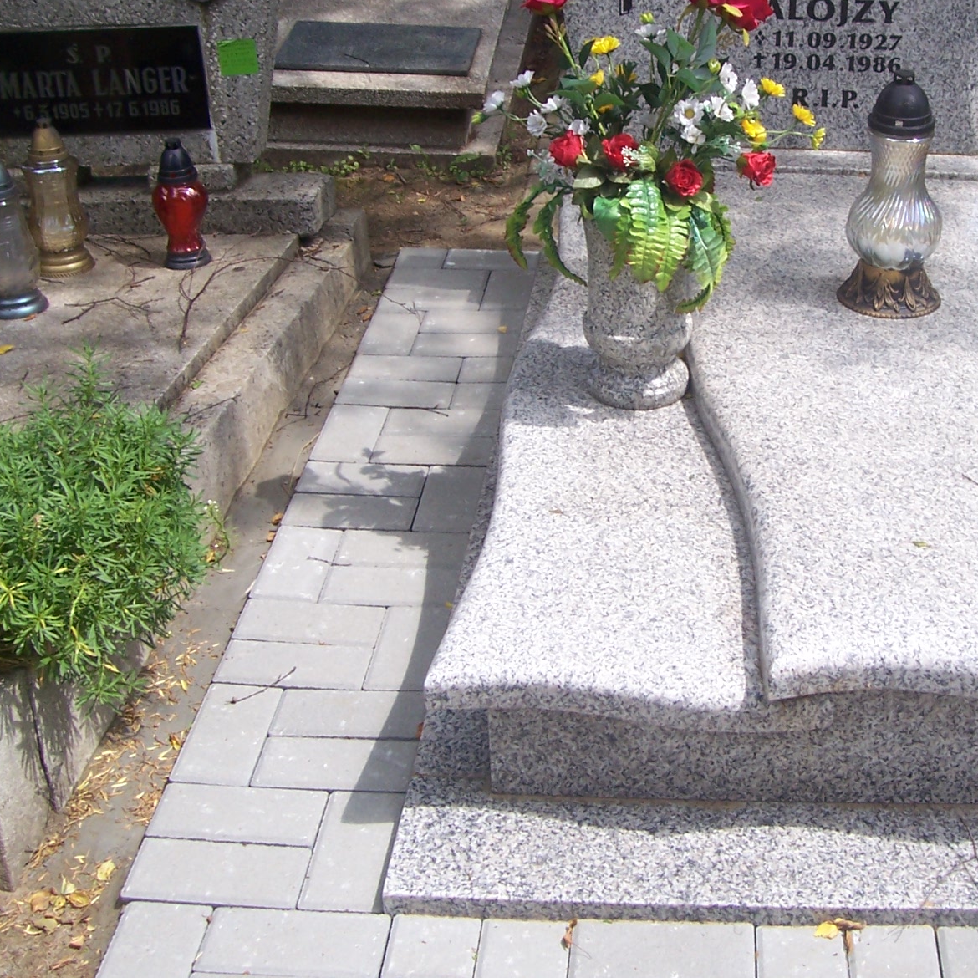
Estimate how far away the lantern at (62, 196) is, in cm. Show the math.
Edges: (40, 116), (66, 276)
Real size ≈ 29.0 cm
Size in the image = √((66 − 40)² + (276 − 116)²) = 162 px
Focal length ≈ 1680 px
Depth = focal length × real size ÷ size in the image = 1680 × 29.0 ÷ 162 = 300.7 cm
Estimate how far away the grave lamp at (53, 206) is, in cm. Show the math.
Edges: (40, 116), (66, 276)
Real size ≈ 29.0 cm
Size in the image = √((66 − 40)² + (276 − 116)²) = 162 px
Depth = focal length × real size ÷ size in the image = 1680 × 29.0 ÷ 162 = 300.7 cm
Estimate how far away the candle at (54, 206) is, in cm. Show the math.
Edges: (39, 116), (67, 275)
Real size ≈ 28.9 cm
Size in the image = √((67 − 39)² + (275 − 116)²) = 161 px
Depth = focal length × real size ÷ size in the image = 1680 × 28.9 ÷ 161 = 301.6 cm
